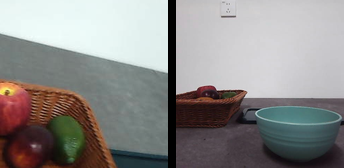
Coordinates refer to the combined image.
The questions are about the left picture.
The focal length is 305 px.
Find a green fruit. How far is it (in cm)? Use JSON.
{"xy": [67, 139], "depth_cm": 41.8}
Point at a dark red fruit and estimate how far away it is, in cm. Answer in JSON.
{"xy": [29, 148], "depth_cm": 37.6}
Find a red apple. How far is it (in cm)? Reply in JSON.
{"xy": [5, 107], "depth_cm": 40.4}
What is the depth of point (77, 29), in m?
0.760
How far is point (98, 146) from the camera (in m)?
0.430
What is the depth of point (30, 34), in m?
0.745
